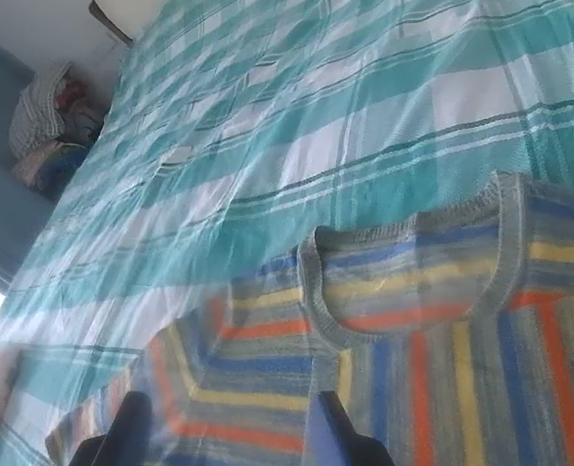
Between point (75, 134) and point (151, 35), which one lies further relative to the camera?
point (75, 134)

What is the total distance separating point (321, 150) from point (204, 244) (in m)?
0.162

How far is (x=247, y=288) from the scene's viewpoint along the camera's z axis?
0.364 meters

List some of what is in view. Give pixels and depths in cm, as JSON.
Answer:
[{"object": "neckline", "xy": [416, 264], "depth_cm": 25.9}]

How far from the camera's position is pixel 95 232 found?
0.790 meters

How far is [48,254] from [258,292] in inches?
35.92

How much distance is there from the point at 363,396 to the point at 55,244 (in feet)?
3.406

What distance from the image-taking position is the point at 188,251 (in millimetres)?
458

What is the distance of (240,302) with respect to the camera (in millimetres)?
360

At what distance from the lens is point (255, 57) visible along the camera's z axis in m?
0.831

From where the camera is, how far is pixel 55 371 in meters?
0.538

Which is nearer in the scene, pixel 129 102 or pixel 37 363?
pixel 37 363

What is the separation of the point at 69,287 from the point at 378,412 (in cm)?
67.5

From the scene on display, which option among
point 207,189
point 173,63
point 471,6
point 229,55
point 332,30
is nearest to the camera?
point 471,6

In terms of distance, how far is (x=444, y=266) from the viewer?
244mm

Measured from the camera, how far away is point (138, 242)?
59.4 centimetres

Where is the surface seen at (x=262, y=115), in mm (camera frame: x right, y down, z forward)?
(-32, -174, 591)

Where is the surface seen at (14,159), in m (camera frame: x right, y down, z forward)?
(-1.474, -0.465, 1.889)
